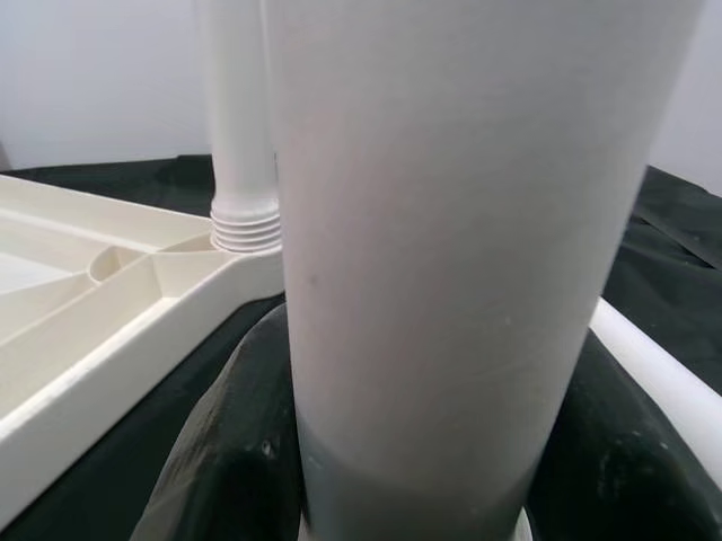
which one closer to camera, the spot at pixel (174,223) or the spot at pixel (240,280)? Answer: the spot at pixel (240,280)
Give me the direct distance from the spot at pixel (70,325) to the spot at pixel (138,318). Answer: about 3.3cm
Tell me the distance from the camera to the spot at pixel (64,236). Answer: about 31.7cm
